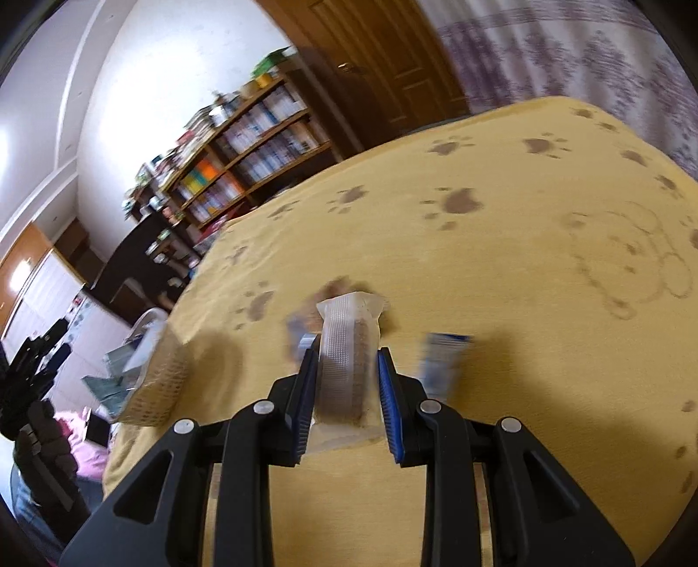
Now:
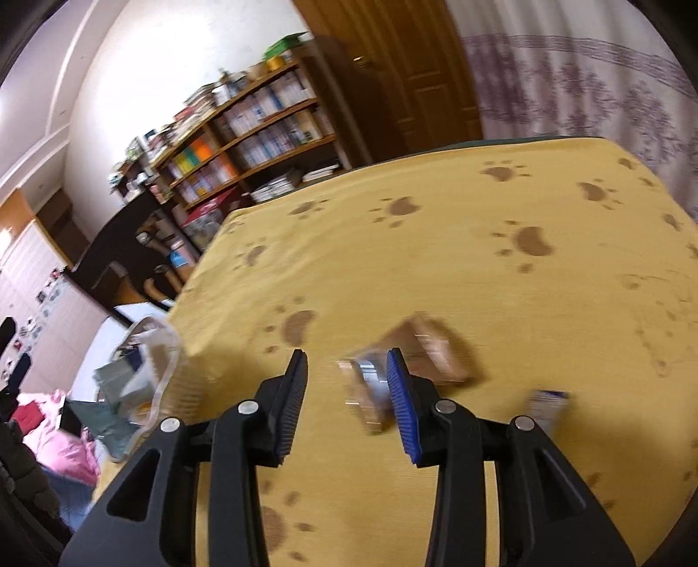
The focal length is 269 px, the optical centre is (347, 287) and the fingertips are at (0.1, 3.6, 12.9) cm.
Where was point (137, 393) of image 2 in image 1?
[137, 369]
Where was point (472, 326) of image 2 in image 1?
[389, 284]
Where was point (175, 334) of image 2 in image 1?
[171, 324]
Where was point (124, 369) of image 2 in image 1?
[127, 352]
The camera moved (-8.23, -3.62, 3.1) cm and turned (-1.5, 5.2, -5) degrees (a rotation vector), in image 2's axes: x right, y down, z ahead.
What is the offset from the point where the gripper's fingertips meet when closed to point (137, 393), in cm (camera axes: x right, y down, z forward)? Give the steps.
Same point in image 1: (137, 369)
Lens distortion: too large to triangulate
Depth ~ 19.5 cm
Right of the camera ~ -21.4 cm
Down from the camera ~ 10.8 cm
From the fingertips = (right, down, depth) - fingertips = (-21.4, 10.8, 19.5) - (0.1, 3.6, 12.9) = (-21.5, 7.2, 6.6) cm
Would closing now pinch that exact spot? no
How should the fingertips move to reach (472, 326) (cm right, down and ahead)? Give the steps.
Same point in image 1: (389, 284)
Lens distortion: too large to triangulate
Depth ~ 19.1 cm
Right of the camera ~ 9.7 cm
Down from the camera ~ 3.1 cm
From the fingertips = (right, down, depth) - fingertips = (9.7, 3.1, 19.1) - (0.1, 3.6, 12.9) = (9.6, -0.5, 6.2) cm
Would closing now pinch that exact spot? no
